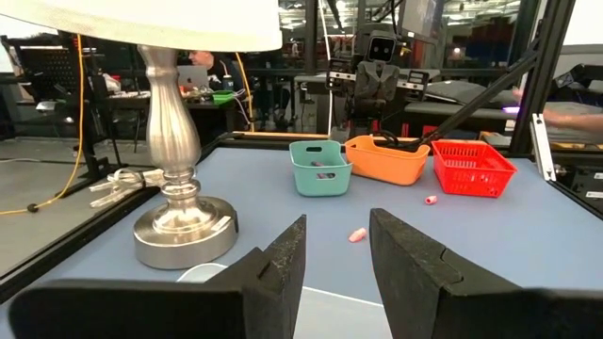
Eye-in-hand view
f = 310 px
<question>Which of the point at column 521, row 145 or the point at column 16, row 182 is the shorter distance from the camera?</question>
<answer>The point at column 521, row 145 is the nearer one.</answer>
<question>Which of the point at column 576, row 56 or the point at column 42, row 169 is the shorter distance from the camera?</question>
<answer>The point at column 576, row 56 is the nearer one.</answer>
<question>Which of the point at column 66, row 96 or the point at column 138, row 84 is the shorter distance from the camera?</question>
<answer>The point at column 66, row 96 is the nearer one.</answer>
